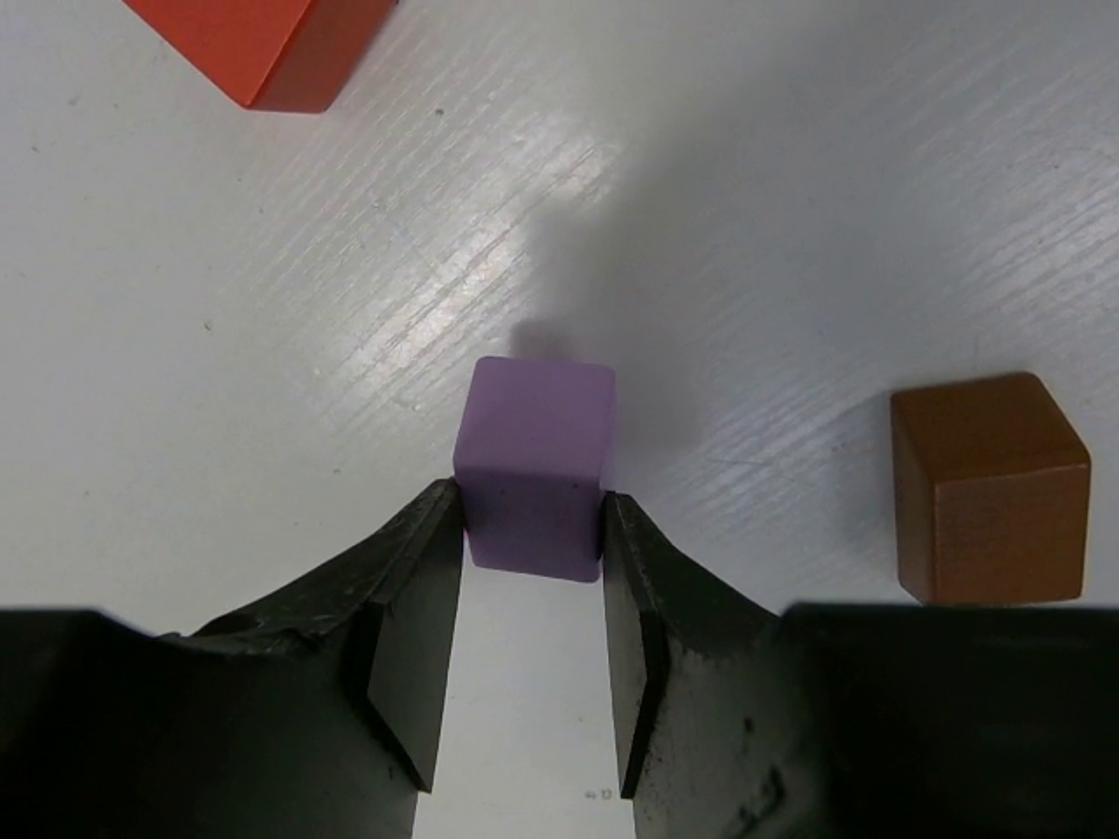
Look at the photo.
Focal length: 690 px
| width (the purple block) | 3.1 cm |
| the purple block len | 4.8 cm |
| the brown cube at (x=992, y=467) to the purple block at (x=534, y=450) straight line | 9.2 cm |
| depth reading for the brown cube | 13.7 cm |
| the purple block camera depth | 13.9 cm |
